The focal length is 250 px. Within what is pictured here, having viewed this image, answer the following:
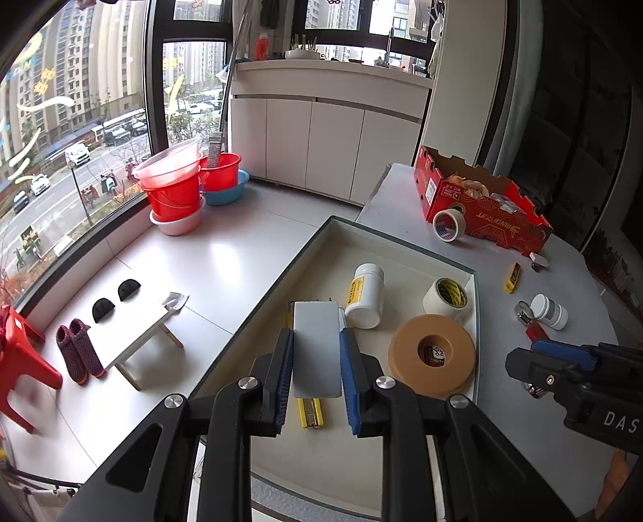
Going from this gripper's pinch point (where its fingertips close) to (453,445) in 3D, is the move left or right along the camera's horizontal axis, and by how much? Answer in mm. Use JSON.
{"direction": "right", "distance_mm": 40}

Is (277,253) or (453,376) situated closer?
(453,376)

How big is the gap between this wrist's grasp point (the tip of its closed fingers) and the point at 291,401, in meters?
0.085

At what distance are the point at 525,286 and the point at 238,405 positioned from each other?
468 millimetres

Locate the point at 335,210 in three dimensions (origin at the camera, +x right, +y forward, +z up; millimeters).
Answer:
(118, 1414, 377)

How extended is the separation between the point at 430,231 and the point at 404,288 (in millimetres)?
173

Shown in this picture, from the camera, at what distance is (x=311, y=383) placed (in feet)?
0.367

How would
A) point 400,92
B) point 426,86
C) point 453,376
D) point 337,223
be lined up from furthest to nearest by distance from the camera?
1. point 400,92
2. point 426,86
3. point 337,223
4. point 453,376

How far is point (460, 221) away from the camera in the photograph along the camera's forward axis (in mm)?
344

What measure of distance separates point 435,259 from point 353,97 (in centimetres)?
110.5

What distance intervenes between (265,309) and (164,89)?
1.476 metres

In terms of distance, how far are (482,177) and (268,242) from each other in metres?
0.950

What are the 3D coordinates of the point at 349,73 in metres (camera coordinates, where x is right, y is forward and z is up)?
(0.163, 0.891, 0.971)

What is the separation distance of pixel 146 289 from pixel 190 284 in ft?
0.942

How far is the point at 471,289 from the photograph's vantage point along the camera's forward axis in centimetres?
26.0

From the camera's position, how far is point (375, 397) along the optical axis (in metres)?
0.074

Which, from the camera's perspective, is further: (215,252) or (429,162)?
(215,252)

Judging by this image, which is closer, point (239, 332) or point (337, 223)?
point (239, 332)

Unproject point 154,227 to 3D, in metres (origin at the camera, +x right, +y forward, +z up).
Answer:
(-0.936, 1.194, 0.270)

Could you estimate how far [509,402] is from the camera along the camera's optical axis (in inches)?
7.13

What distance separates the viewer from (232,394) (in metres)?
0.070

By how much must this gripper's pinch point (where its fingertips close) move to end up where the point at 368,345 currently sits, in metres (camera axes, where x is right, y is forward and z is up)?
(0.050, 0.091, -0.032)

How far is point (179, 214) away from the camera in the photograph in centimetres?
108.1

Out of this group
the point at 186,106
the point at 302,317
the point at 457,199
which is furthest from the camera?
the point at 186,106

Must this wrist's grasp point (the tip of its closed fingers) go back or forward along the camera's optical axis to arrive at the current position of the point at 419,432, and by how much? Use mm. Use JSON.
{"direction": "back", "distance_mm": 77}

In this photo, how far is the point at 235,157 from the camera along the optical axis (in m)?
1.349

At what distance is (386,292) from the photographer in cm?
27.4
